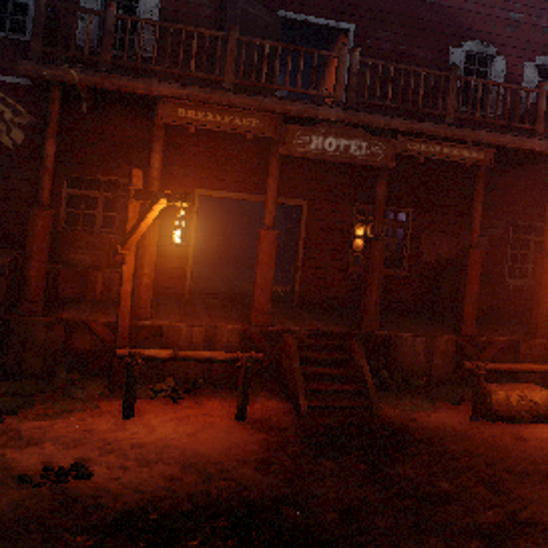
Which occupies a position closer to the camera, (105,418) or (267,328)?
(105,418)

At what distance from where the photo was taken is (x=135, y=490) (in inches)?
273

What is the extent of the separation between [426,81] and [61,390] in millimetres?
9921

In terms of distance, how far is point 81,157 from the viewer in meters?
13.3

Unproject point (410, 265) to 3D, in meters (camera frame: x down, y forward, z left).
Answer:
(-0.22, 14.68, -3.23)

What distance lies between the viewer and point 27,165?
43.1ft

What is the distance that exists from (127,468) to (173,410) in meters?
2.14

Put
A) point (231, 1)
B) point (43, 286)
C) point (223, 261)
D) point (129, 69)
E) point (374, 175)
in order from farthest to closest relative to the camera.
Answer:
point (223, 261)
point (374, 175)
point (129, 69)
point (231, 1)
point (43, 286)

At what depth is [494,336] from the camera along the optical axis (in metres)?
12.1

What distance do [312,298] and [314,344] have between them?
9.04 ft

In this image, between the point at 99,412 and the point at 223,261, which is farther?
the point at 223,261

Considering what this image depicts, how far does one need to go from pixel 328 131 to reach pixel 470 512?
21.1ft

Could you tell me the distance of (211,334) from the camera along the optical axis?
11121 mm

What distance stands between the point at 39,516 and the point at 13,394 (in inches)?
149

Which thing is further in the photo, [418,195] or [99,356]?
[418,195]

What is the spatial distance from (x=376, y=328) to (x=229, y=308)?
306 centimetres

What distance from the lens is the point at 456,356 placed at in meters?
12.2

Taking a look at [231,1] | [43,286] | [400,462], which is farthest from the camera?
[231,1]

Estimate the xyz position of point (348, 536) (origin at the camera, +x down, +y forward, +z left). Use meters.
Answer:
(2.42, 6.18, -0.73)

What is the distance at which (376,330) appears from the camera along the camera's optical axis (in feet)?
38.5

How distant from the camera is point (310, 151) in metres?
10.7

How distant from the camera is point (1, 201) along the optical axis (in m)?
13.1

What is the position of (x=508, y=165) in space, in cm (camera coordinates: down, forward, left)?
(-258, 1439, -557)
